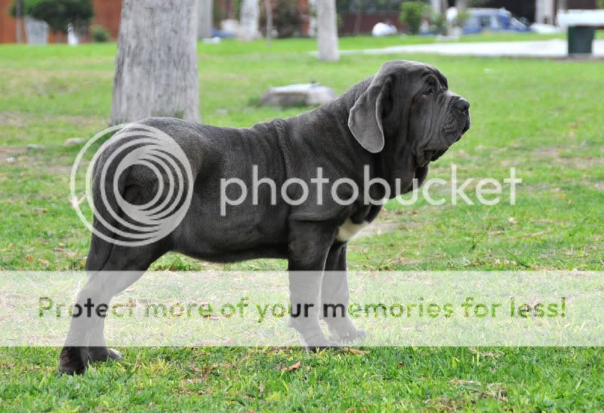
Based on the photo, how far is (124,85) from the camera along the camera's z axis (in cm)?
1051

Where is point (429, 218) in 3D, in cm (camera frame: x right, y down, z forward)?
(127, 12, 816)

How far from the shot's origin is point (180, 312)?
5535 mm

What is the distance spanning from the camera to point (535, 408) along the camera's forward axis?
383cm

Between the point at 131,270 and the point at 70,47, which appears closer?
the point at 131,270

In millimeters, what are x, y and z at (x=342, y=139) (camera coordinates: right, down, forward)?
(228, -378, 4617)

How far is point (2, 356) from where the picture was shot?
464 centimetres

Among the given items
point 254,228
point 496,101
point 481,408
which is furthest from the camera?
point 496,101

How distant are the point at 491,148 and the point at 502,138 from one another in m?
0.70

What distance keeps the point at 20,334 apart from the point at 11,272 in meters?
1.38

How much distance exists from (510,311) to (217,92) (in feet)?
42.5

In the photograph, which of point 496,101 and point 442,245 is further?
point 496,101

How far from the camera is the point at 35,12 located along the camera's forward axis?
38.2 m

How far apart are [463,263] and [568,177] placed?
12.1 ft

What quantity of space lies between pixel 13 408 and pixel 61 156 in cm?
751

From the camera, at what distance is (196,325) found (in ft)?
17.0

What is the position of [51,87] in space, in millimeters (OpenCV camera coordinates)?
(-5458, -2601, 17875)

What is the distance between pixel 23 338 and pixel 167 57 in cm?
610

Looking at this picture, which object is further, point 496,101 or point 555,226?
point 496,101

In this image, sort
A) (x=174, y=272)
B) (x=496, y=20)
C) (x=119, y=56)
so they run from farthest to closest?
(x=496, y=20), (x=119, y=56), (x=174, y=272)

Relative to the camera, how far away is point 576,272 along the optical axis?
6.09 meters

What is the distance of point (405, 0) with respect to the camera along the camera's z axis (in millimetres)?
53438

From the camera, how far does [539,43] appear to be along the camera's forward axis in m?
34.0
